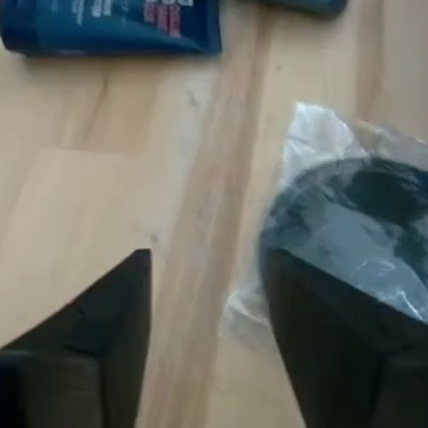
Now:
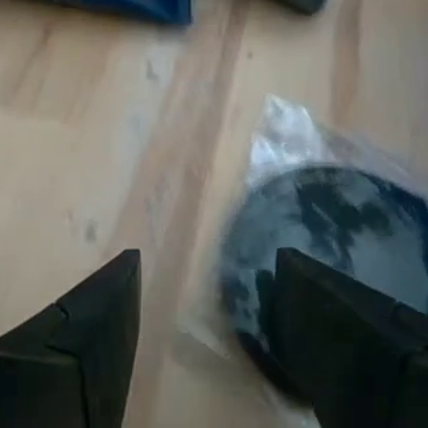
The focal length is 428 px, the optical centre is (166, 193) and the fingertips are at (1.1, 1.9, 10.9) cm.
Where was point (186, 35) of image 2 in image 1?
[220, 60]
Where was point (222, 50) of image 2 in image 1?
[252, 68]
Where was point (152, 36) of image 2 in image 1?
[190, 68]
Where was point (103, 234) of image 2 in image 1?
[164, 239]
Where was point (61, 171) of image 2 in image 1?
[127, 193]
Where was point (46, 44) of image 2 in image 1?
[107, 92]
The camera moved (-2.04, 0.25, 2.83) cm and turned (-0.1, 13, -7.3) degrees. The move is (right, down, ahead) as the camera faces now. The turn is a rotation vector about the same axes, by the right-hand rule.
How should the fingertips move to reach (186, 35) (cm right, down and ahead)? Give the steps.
Match in image 1: (220, 60)
Lens distortion: small
Corrected for the turn = (220, 60) rotated by (0.1, -13, 7.3) degrees = (139, 62)
Disparity in x = 139 - 186 = -47 px
Pixels from centre = 139 - 166 = -27 px
Depth = (focal length × move right - pixels from centre × move ahead) / disparity = (428 × (-2.04) - (-27) × 2.83) / (-47) = (-873.12 - (-76.41)) / (-47) = -796.71 / (-47) = 17.0 cm
Right of the camera = (x - centre x) × depth / focal length = (186 - 166) × 17.0 / 428 = 0.8 cm
Down from the camera = (y - centre y) × depth / focal length = (35 - 193) × 17.0 / 428 = -6.3 cm
Offset = (right, down, depth) - fingertips = (0.8, -6.3, 17.0) - (1.1, 1.9, 10.9) = (-0.3, -8.2, 6.1) cm
Would the fingertips close on that exact spot? no
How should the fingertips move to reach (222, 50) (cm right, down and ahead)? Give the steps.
Match in image 1: (252, 68)
Lens distortion: small
Corrected for the turn = (252, 68) rotated by (0.1, -13, 7.3) degrees = (169, 76)
Disparity in x = 169 - 222 = -53 px
Pixels from centre = 169 - 166 = 3 px
Depth = (focal length × move right - pixels from centre × move ahead) / disparity = (428 × (-2.04) - 3 × 2.83) / (-53) = (-873.12 - 8.49) / (-53) = -881.61 / (-53) = 16.6 cm
Right of the camera = (x - centre x) × depth / focal length = (222 - 166) × 16.6 / 428 = 2.2 cm
Down from the camera = (y - centre y) × depth / focal length = (50 - 193) × 16.6 / 428 = -5.5 cm
Offset = (right, down, depth) - fingertips = (2.2, -5.5, 16.6) - (1.1, 1.9, 10.9) = (1.1, -7.4, 5.7) cm
Would the fingertips close on that exact spot? no
